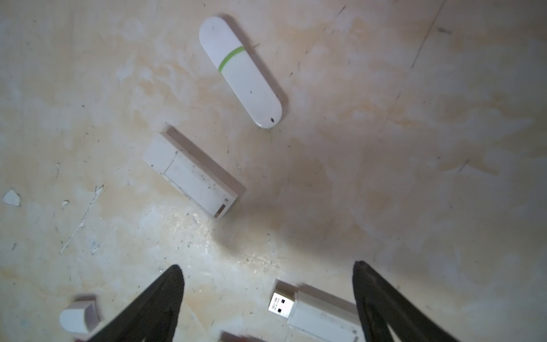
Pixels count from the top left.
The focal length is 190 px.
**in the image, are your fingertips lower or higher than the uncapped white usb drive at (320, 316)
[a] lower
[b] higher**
[b]

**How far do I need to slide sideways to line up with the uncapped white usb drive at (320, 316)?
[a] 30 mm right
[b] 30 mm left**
[a]

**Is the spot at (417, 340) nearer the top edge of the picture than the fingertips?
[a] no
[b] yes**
[a]

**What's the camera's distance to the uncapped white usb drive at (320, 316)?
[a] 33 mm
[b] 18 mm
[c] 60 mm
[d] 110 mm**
[d]

